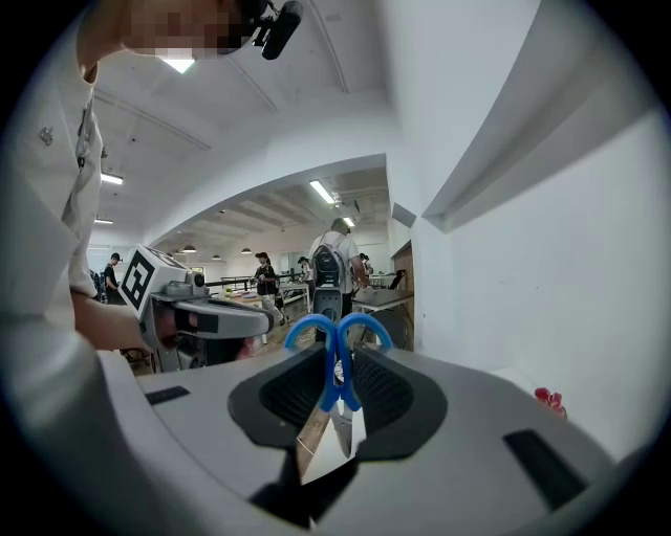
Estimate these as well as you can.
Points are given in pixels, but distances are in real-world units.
Estimate the distance that separates the spot at (246, 242) and the spot at (477, 208).

Roughly 611 cm.

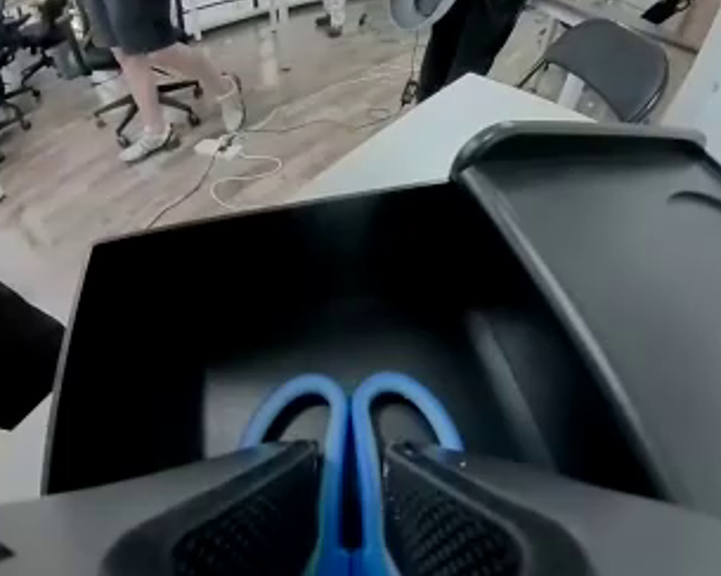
Estimate the distance that separates the spot at (386, 112) and the spot at (299, 90).

Roughly 57 cm.

